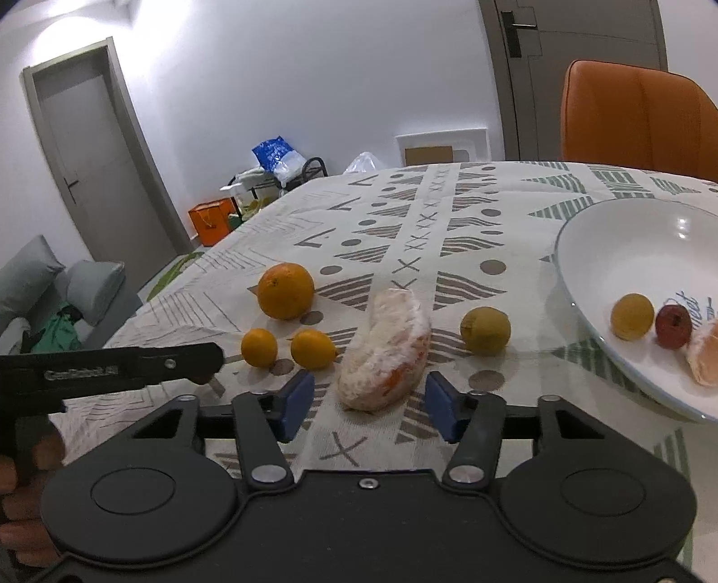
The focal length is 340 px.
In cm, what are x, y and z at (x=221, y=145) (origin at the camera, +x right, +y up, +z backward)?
(-96.5, 102.0, -206.4)

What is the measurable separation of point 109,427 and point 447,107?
5.609ft

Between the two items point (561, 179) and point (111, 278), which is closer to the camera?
point (561, 179)

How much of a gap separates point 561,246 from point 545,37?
1553 millimetres

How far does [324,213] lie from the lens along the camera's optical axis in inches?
16.06

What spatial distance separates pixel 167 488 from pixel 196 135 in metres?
2.615

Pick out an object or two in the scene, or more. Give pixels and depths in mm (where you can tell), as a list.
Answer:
- orange chair (638,116)
- red fruit (672,326)
- yellow fruit (632,315): 134 mm
- white plate (621,241): 189 mm
- pomelo segment (386,350): 180 mm

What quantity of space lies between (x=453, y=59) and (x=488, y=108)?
0.294 m

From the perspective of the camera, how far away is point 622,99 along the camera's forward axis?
437 mm

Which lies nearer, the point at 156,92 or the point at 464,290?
the point at 464,290

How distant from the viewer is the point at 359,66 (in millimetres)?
1443

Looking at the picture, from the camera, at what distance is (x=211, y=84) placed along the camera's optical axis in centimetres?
176.7

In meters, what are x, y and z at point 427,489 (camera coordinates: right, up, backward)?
(0.012, -0.036, -0.052)

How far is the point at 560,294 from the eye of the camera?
0.622ft

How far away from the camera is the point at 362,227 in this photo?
34.0 centimetres

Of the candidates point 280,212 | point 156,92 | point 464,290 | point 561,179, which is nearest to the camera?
point 464,290

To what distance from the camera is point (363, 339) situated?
8.32 inches

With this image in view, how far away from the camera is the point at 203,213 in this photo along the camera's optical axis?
92.42 inches
